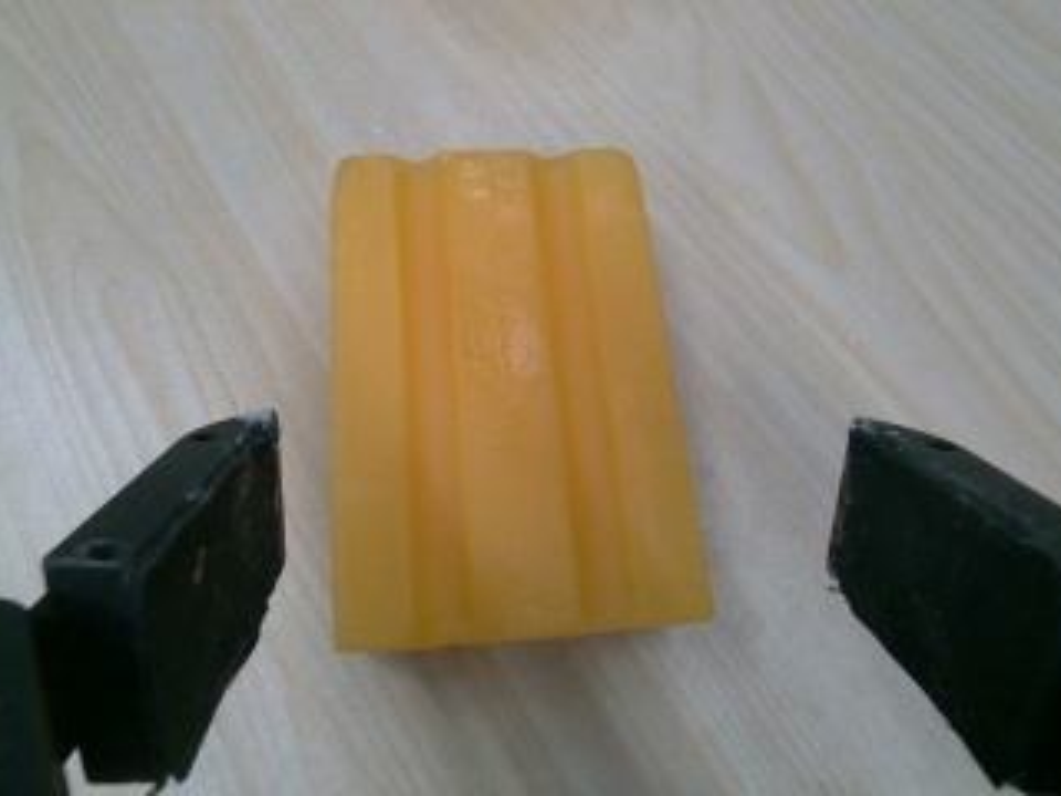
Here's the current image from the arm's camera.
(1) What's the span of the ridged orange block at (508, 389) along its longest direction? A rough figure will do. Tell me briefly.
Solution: About 105 mm, I think.
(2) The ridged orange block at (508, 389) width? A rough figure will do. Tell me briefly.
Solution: It's about 70 mm across.
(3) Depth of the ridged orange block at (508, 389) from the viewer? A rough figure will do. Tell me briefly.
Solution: Around 147 mm.
